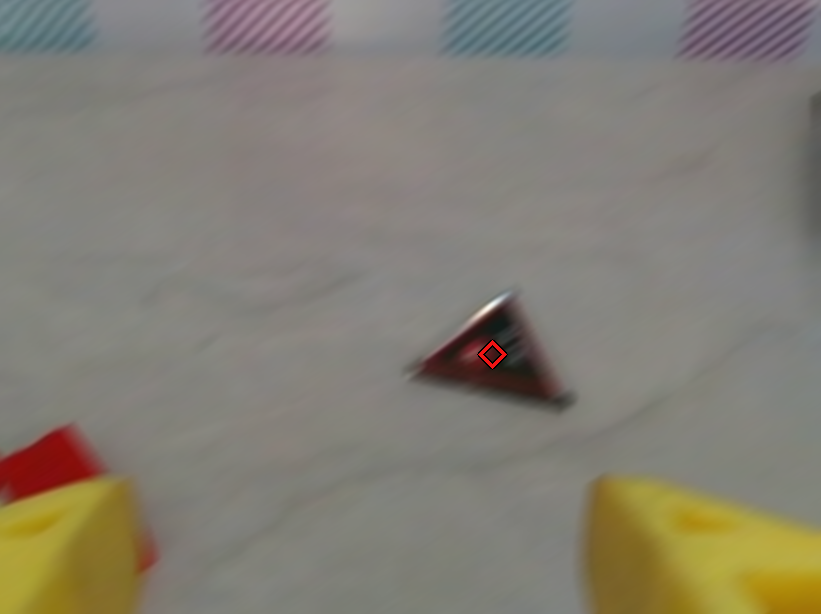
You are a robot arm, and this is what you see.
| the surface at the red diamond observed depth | 14.8 inches |
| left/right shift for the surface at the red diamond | right: 2.4 inches |
